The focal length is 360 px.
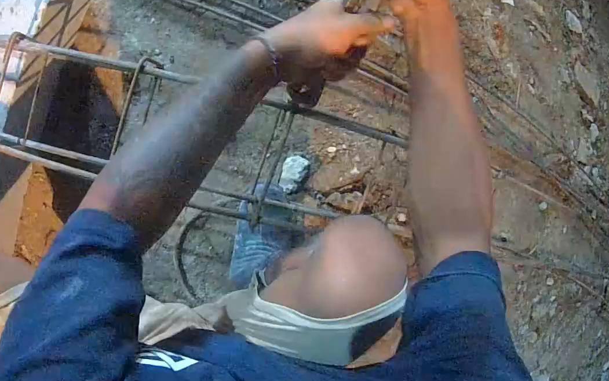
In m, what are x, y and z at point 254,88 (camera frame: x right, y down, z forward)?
(-0.042, -0.086, 0.293)

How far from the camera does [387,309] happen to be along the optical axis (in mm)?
268

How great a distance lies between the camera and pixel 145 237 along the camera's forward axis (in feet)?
0.82

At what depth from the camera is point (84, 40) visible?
20.58 inches

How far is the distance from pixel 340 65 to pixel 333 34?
5.0cm

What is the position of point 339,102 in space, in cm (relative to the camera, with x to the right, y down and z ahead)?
(7.2, -17.0, 68.9)

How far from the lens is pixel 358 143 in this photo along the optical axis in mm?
682

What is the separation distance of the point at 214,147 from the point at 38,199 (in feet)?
1.69

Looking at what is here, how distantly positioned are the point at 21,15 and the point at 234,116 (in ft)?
1.21

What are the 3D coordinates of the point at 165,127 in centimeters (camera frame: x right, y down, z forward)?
(-10.6, -4.7, 25.6)

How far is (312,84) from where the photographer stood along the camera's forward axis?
332 mm

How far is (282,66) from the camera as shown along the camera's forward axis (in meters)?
0.29

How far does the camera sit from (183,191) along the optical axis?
272 millimetres

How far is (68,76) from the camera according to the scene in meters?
0.54

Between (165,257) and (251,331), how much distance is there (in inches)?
12.84

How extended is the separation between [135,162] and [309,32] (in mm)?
174

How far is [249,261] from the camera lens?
598 mm
